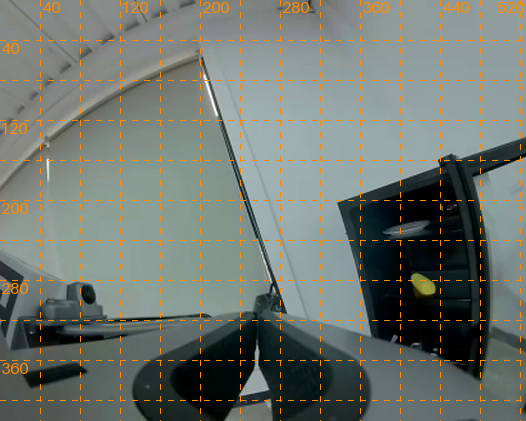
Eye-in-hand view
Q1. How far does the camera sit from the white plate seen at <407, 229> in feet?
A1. 1.9

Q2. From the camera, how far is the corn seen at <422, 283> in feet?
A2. 1.6

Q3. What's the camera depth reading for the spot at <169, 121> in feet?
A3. 4.3

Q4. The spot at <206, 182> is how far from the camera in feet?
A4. 4.1

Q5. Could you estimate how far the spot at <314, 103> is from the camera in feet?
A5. 3.6

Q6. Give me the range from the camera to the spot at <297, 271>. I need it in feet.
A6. 3.3

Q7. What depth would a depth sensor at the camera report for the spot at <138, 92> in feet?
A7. 4.4

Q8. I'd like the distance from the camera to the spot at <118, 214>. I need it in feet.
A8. 4.1

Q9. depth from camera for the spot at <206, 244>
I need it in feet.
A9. 4.0

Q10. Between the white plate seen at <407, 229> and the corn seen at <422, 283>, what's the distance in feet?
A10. 0.6

